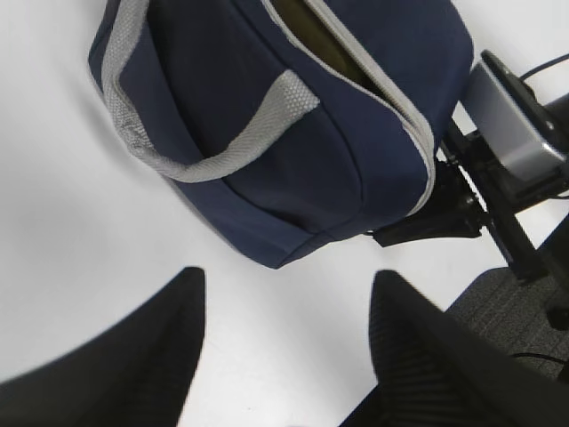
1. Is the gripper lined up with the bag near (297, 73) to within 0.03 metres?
No
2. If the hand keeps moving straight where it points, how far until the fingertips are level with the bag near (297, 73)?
8.8 centimetres
